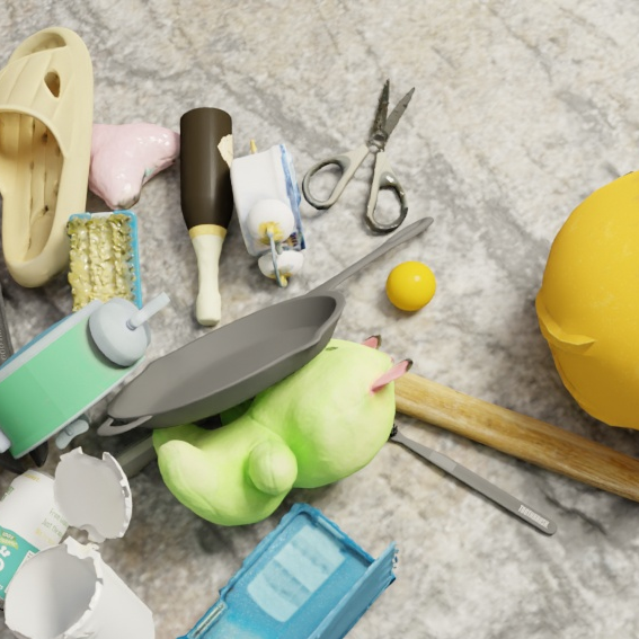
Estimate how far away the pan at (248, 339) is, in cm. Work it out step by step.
Edge pixels: (114, 399), (427, 229)
Physical size across the view ≈ 27.4 cm
Size in pixels = √((427 - 114)² + (399 - 229)²) = 356 px
Focal length ≈ 1030 px
Depth = focal length · physical size / size in pixels = 1030 · 27.4 / 356 = 79.3 cm
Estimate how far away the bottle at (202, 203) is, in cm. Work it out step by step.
Edge pixels: (204, 107), (208, 327)
Physical size across the view ≈ 18.6 cm
Size in pixels = √((208 - 204)² + (327 - 107)²) = 220 px
Depth = focal length · physical size / size in pixels = 1030 · 18.6 / 220 = 87.1 cm
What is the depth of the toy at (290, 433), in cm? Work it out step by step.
Edge pixels: (171, 492), (400, 374)
Physical size across the view ≈ 19.0 cm
Size in pixels = √((400 - 171)² + (492 - 374)²) = 258 px
Depth = focal length · physical size / size in pixels = 1030 · 19.0 / 258 = 75.9 cm
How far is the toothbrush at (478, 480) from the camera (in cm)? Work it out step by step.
Edge pixels: (390, 432), (556, 532)
Physical size across the view ≈ 14.7 cm
Size in pixels = √((556 - 390)² + (532 - 432)²) = 194 px
Depth = focal length · physical size / size in pixels = 1030 · 14.7 / 194 = 78.0 cm
